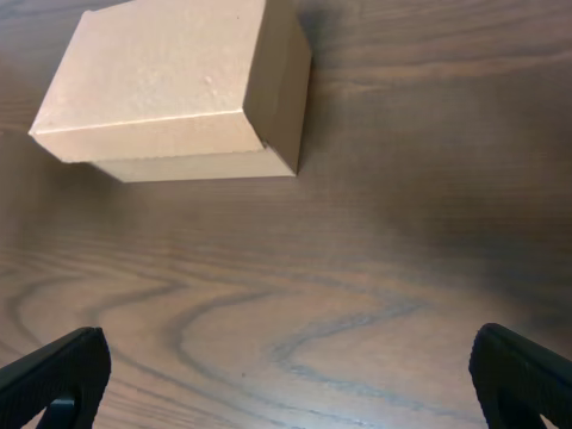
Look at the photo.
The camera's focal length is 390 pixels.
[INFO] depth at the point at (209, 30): 27.8 cm.
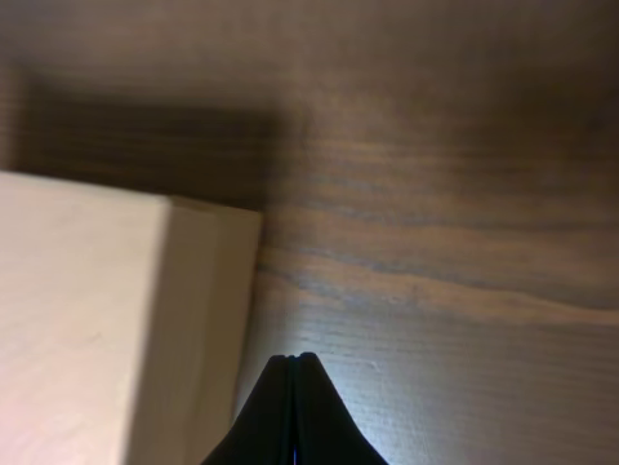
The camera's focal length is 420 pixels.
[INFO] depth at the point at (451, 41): 21.8 cm.
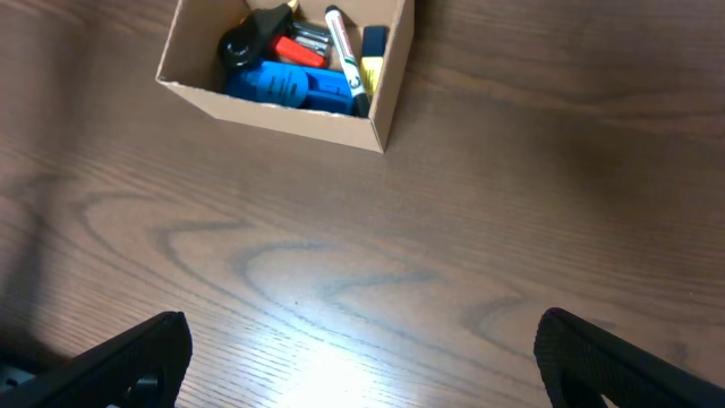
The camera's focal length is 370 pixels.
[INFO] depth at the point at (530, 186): 35.0 cm.
